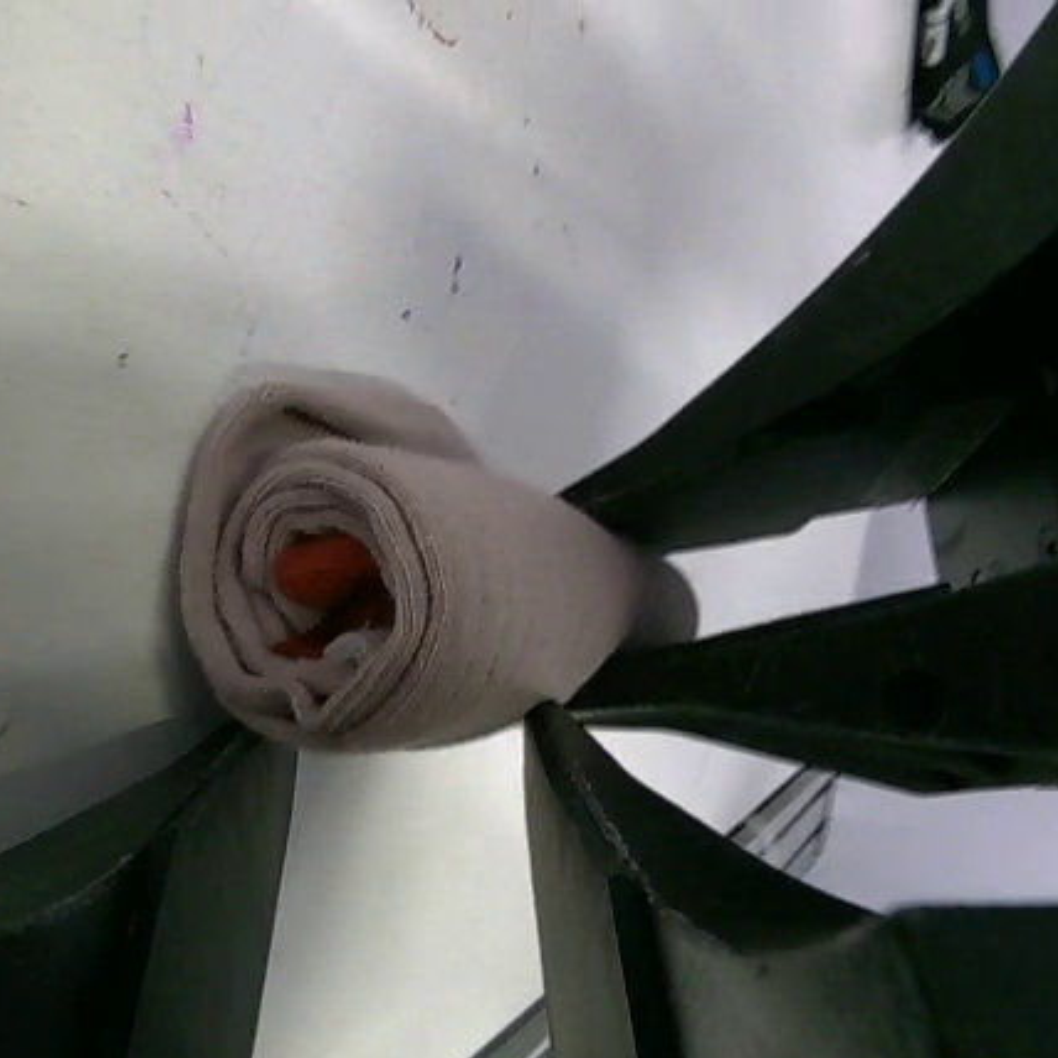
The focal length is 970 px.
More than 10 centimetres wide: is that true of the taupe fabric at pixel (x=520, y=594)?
no

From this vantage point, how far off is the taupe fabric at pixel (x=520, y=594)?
122 millimetres

